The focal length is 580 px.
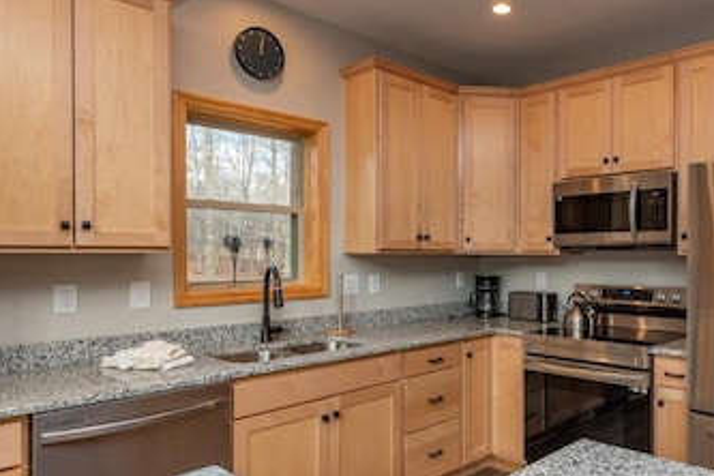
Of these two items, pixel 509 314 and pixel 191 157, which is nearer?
pixel 191 157

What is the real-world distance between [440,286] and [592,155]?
1408 millimetres

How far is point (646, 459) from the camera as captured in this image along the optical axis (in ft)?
3.73

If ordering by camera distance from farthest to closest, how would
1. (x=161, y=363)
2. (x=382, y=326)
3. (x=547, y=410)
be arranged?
(x=382, y=326) → (x=547, y=410) → (x=161, y=363)

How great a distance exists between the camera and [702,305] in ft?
7.72

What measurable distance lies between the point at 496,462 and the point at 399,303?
1.19 meters

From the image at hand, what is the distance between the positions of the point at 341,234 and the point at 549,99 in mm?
1553

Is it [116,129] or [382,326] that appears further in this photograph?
[382,326]

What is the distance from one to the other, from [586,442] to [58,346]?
2.19m

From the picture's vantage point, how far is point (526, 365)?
318cm

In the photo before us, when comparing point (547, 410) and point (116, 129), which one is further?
point (547, 410)

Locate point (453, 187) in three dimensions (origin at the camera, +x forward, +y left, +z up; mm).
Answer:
(3756, -653, 319)

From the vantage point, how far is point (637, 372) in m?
2.62

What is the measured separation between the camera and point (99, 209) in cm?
245

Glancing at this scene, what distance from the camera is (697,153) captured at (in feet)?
9.15

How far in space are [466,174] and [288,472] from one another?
7.02 feet

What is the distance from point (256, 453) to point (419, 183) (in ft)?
6.02

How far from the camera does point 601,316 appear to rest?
11.4ft

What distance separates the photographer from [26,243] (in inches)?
90.8

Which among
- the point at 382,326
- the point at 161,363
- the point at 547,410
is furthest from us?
the point at 382,326

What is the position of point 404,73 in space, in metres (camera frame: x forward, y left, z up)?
(3.52, -0.31, 0.96)

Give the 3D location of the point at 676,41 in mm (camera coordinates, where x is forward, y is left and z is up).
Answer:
(3339, -1967, 1208)

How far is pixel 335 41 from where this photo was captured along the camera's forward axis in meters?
3.60
